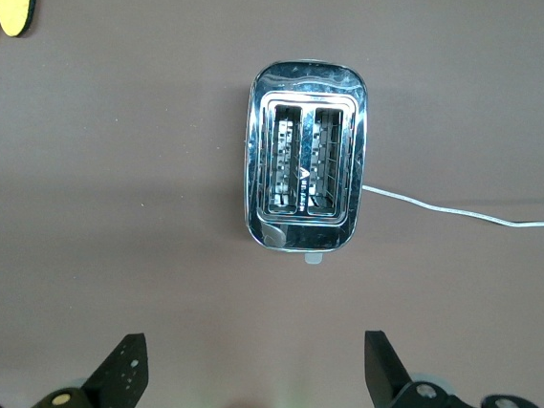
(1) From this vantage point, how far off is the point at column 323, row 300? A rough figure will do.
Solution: 28 in
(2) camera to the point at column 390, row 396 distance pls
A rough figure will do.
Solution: 5 in
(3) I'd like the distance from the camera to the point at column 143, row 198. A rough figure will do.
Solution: 26 in
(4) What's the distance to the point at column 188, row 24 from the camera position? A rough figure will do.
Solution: 24 in
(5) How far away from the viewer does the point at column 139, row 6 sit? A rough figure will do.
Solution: 24 in
